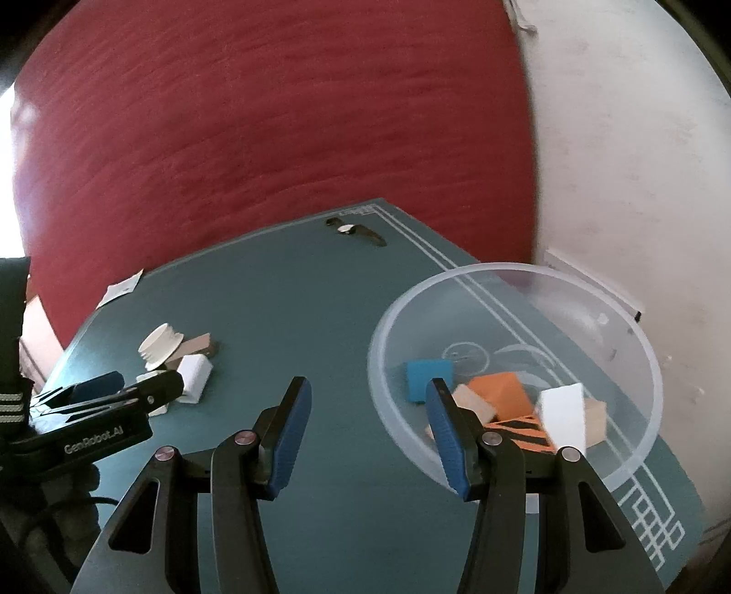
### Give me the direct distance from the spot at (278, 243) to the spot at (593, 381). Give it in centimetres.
50.6 centimetres

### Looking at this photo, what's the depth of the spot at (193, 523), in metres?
0.050 metres

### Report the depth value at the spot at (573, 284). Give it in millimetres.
216 millimetres

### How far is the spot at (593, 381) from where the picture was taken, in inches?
6.4 inches

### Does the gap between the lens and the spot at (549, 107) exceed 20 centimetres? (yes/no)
yes

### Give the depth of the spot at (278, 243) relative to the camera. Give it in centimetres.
49.4 centimetres

